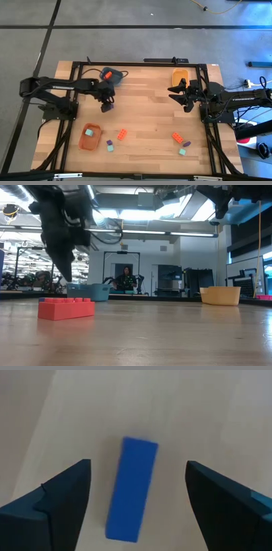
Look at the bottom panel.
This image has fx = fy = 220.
Using the camera on my hand, how far up or down is the small blue-purple block @ [132, 489] from where I point? No need to be exact. Down by 4cm
What is the remaining forward travel for the fingers to reach the small blue-purple block @ [132, 489]? No need to be exact. 4cm
